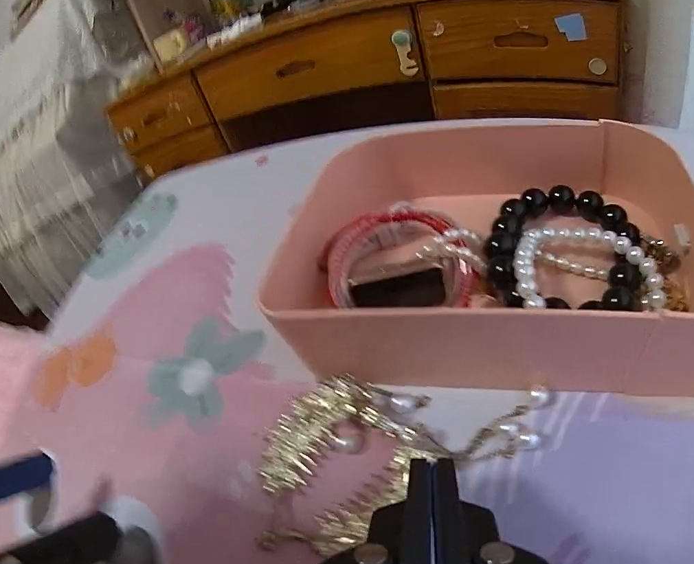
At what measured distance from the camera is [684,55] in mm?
281

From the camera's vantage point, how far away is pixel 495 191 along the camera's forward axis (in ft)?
0.746

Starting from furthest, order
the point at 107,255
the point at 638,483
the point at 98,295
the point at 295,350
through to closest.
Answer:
the point at 107,255 > the point at 98,295 > the point at 295,350 > the point at 638,483

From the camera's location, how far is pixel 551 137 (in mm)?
193

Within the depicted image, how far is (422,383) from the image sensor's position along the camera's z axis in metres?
0.159

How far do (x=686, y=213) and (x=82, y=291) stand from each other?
0.448 metres

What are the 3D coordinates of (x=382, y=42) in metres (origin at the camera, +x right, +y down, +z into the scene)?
(0.041, -0.433, 0.667)

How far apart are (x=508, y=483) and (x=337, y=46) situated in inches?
30.41

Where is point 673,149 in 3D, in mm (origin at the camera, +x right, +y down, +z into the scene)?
(145, -71, 146)

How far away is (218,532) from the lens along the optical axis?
5.76 inches

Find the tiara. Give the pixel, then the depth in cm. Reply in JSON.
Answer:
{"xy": [323, 436], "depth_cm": 15.8}

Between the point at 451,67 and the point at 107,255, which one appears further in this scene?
the point at 451,67

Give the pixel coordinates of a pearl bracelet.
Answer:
(572,237)

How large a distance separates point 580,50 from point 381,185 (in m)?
0.574

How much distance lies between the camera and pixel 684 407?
0.115 m

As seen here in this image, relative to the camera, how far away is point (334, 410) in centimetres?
16.2

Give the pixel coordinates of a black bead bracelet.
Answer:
[554, 198]

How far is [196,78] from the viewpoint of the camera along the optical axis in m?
0.833

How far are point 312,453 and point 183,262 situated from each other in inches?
7.67

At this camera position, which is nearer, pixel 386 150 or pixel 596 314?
pixel 596 314
